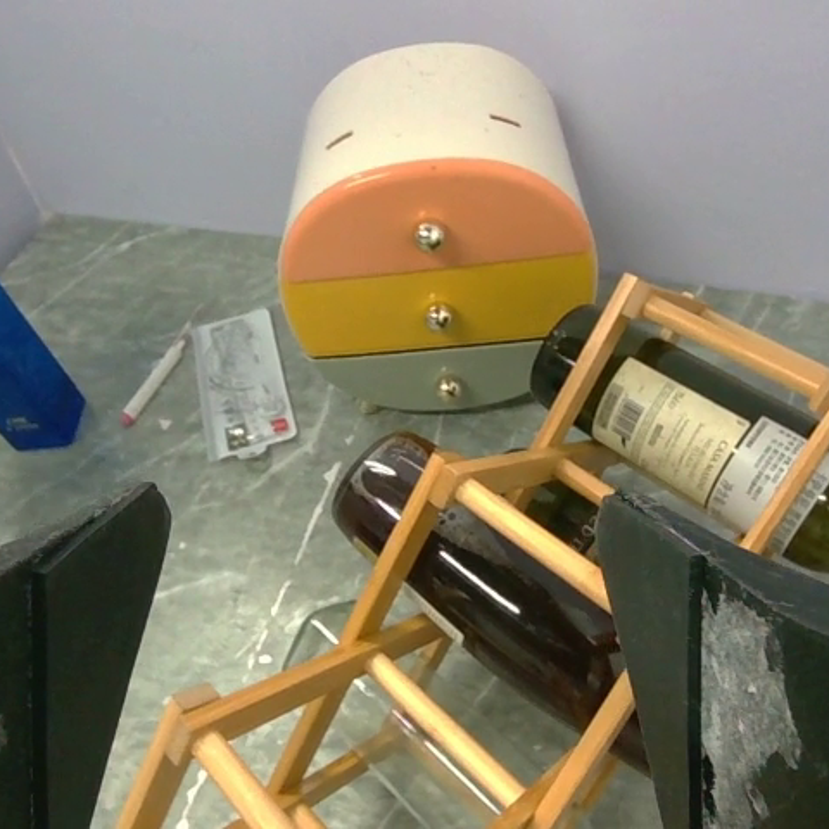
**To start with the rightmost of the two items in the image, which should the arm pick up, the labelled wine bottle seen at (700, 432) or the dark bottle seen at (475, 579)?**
The labelled wine bottle

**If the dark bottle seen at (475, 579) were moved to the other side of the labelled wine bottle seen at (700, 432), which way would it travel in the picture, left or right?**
Right

